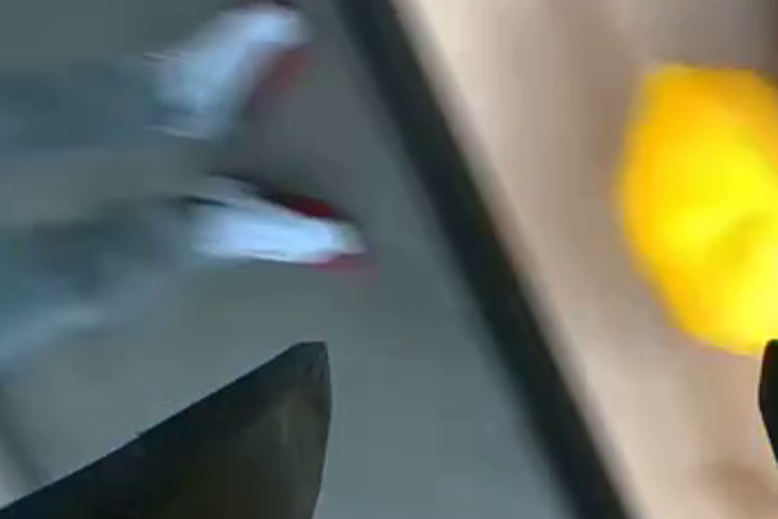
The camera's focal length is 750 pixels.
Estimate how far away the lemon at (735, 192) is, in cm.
16.4
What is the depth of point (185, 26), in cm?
105.5
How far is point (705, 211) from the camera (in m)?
0.15
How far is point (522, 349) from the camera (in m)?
0.22
